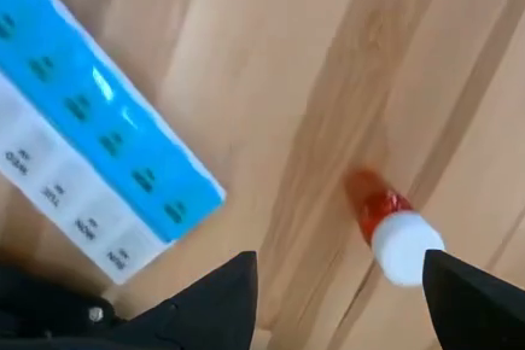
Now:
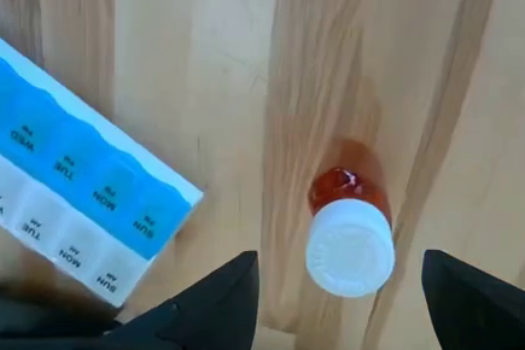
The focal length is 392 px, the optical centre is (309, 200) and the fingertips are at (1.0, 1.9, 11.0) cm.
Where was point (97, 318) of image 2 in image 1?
[82, 293]
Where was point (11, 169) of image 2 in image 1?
[49, 132]
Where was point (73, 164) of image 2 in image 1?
[120, 142]
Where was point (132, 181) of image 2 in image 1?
[173, 168]
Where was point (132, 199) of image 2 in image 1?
[169, 185]
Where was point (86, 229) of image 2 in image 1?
[111, 204]
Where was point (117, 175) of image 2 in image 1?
[161, 160]
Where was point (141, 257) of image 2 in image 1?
[160, 240]
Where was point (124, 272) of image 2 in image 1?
[139, 251]
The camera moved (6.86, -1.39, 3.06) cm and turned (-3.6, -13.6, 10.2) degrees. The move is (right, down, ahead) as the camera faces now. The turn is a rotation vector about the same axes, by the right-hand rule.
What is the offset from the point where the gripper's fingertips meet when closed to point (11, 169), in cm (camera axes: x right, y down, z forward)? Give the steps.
Match in image 1: (49, 132)
Lens distortion: small
With the camera's turn undone = (49, 132) rotated by (3.6, 13.6, -10.2) degrees = (156, 150)
Disparity in x = 156 - 11 = 145 px
Pixels from centre = 156 - 309 = -153 px
Depth = (focal length * move right - pixels from centre * move ahead) / disparity = (392 * 6.86 - (-153) * 3.06) / 145 = (2689.12 - (-468.18)) / 145 = 3157.3 / 145 = 21.8 cm
Right of the camera: about -16.8 cm
Down from the camera: about -1.7 cm
From the fingertips = (right, down, depth) - fingertips = (-16.8, -1.7, 21.8) - (1.0, 1.9, 11.0) = (-17.8, -3.6, 10.8) cm
Between the fingers? no
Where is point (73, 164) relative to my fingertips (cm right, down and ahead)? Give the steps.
Match in image 1: (120, 142)
Lens distortion: small
With the camera's turn undone = (120, 142) rotated by (3.6, 13.6, -10.2) degrees = (215, 147)
Disparity in x = 215 - 73 = 142 px
Pixels from centre = 215 - 309 = -94 px
Depth = (focal length * move right - pixels from centre * move ahead) / disparity = (392 * 6.86 - (-94) * 3.06) / 142 = (2689.12 - (-287.64)) / 142 = 2976.76 / 142 = 21.0 cm
Right of the camera: about -12.8 cm
Down from the camera: about -1.9 cm
From the fingertips = (right, down, depth) - fingertips = (-12.8, -1.9, 21.0) - (1.0, 1.9, 11.0) = (-13.8, -3.8, 10.0) cm
Between the fingers? no
